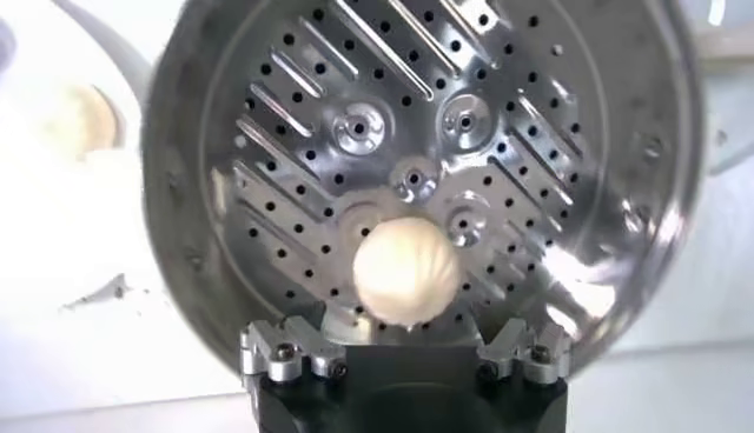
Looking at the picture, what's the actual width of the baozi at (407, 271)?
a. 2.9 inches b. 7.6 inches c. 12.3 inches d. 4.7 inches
a.
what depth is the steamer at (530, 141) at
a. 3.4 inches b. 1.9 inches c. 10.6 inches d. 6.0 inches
c.
